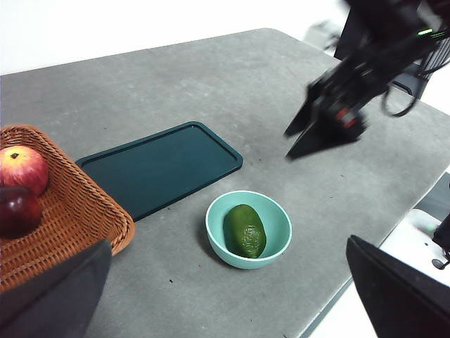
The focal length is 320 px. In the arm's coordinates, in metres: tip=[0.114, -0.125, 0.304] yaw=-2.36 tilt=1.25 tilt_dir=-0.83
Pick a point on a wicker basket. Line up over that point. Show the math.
Wicker basket: pixel (81, 216)
Where the gripper would land: below the image
Offset right in the image ~ -0.178 m
Offset up in the image ~ 0.230 m
Image right, in the arm's axes = (cos(yaw), sin(yaw)) = (cos(-2.36), sin(-2.36)) = (-0.710, -0.704)
Image up, in the arm's axes = (-sin(yaw), cos(yaw)) = (0.704, -0.710)
Move = offset right * image right + offset up * image up = -0.178 * (-0.710, -0.704) + 0.230 * (0.704, -0.710) = (0.288, -0.038) m
New position = tip + move = (0.114, -0.125) + (0.288, -0.038) = (0.402, -0.163) m
Distance to move = sqrt(0.288**2 + (-0.038)**2) = 0.290 m
Lined up to begin with (within 0.02 m)? 0.290 >= 0.02, so no
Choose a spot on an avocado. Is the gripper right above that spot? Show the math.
Avocado: pixel (244, 232)
Where the gripper would land: below the image
Offset right in the image ~ 0.049 m
Offset up in the image ~ 0.211 m
Image right, in the arm's axes = (cos(yaw), sin(yaw)) = (cos(-2.36), sin(-2.36)) = (-0.710, -0.704)
Image up, in the arm's axes = (-sin(yaw), cos(yaw)) = (0.704, -0.710)
Move = offset right * image right + offset up * image up = 0.049 * (-0.710, -0.704) + 0.211 * (0.704, -0.710) = (0.114, -0.184) m
New position = tip + move = (0.114, -0.125) + (0.114, -0.184) = (0.228, -0.309) m
Distance to move = sqrt(0.114**2 + (-0.184)**2) = 0.216 m
Lined up (within 0.02 m)? 0.216 >= 0.02, so no
